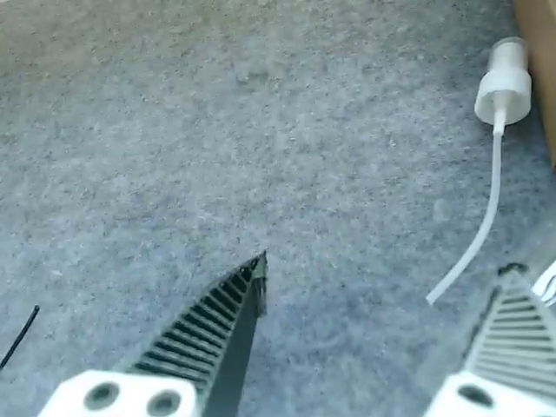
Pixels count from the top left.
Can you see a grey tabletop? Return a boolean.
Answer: true
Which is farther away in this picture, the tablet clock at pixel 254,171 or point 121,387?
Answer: can't see any tablet clock
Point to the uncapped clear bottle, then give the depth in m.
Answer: no uncapped clear bottle in view
